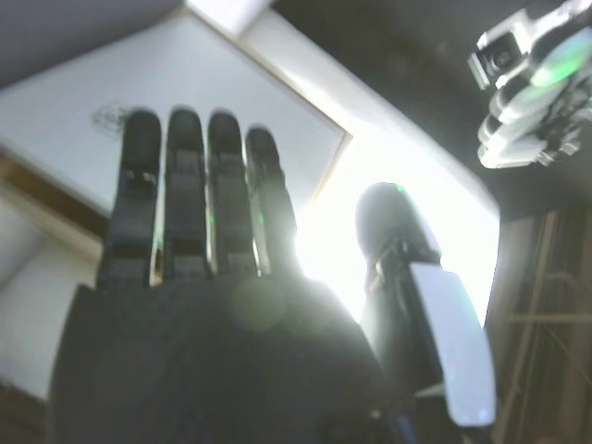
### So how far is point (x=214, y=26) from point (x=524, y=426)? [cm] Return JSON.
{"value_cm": 215.9}

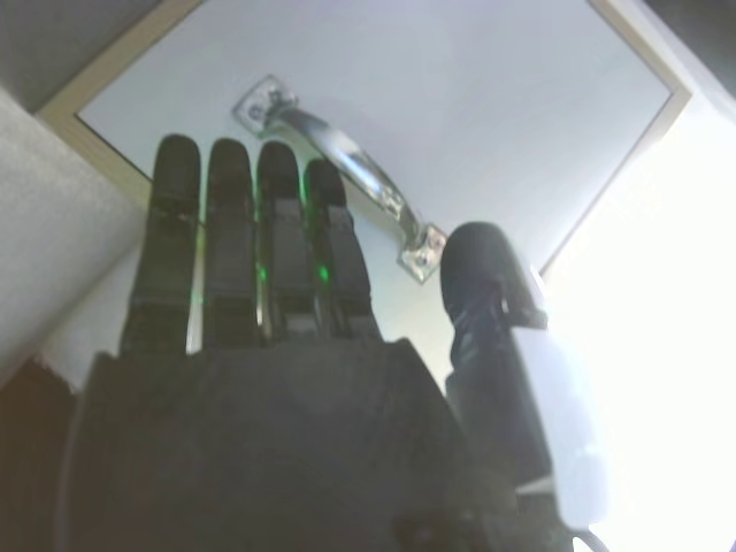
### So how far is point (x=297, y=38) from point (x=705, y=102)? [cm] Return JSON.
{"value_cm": 51.5}

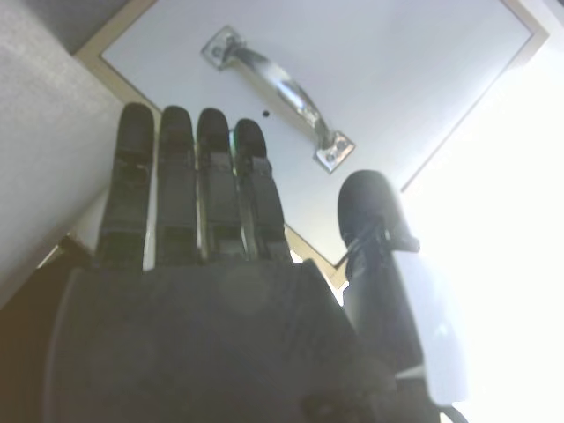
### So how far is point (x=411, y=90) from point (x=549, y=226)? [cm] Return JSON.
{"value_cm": 35.9}

